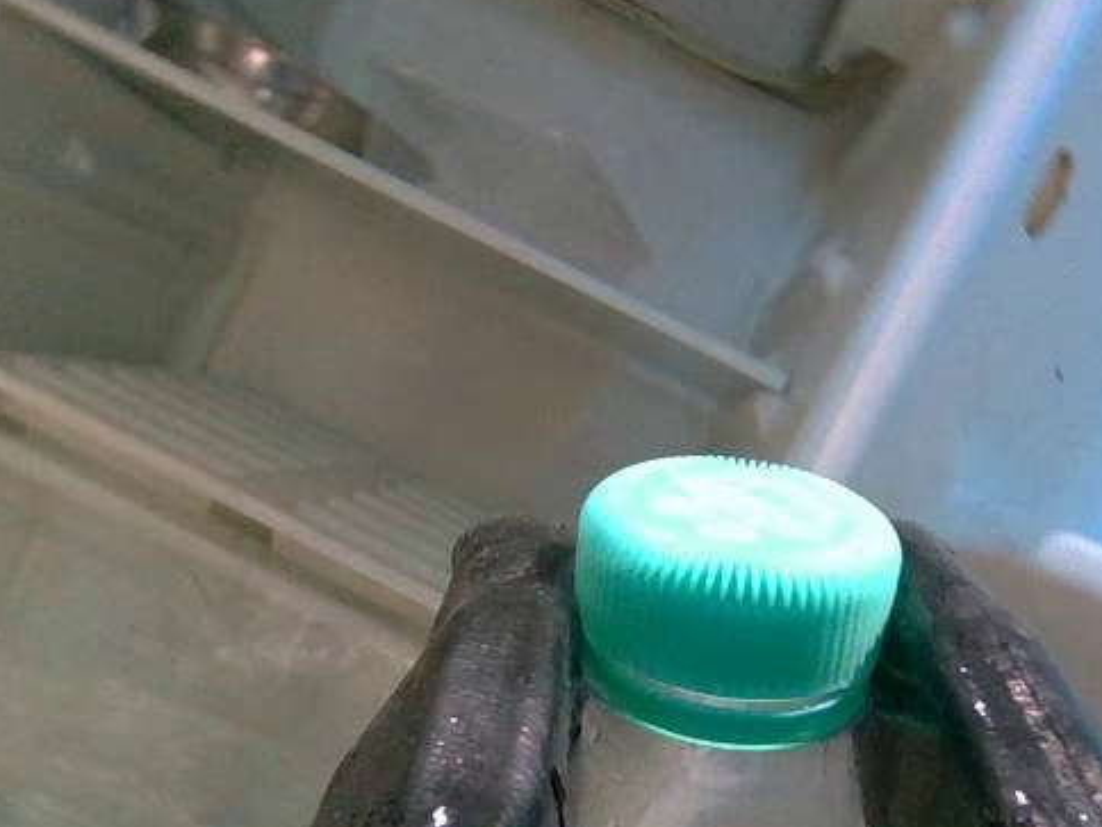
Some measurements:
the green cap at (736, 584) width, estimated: 2.7 cm
